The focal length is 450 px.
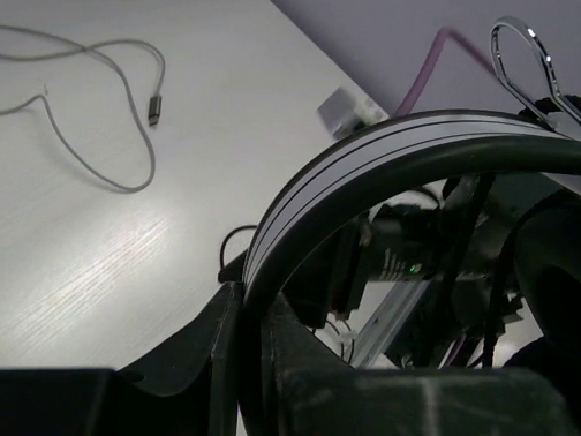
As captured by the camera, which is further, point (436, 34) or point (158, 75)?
point (436, 34)

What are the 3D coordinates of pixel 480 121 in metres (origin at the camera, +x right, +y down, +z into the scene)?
(0.045, -0.023, 0.110)

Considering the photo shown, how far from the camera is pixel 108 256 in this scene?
50.4 centimetres

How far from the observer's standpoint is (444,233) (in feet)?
1.056

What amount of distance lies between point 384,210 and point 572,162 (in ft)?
0.776

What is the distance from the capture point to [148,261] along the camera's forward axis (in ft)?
1.709

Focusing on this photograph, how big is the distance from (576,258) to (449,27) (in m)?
0.659

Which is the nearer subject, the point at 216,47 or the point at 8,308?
the point at 8,308

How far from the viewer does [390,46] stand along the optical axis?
2.555 ft

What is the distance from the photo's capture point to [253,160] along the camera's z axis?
652 mm

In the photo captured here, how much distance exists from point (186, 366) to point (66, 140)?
55.0cm

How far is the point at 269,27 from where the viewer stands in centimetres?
80.4

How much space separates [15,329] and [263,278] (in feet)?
1.409

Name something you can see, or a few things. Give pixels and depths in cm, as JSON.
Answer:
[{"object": "headband", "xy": [416, 156], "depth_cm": 10.1}]

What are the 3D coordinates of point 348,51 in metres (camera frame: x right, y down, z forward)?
(0.103, -0.296, 0.825)

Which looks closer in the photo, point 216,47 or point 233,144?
point 233,144

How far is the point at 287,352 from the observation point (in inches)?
3.36

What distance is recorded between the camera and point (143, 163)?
57.8cm
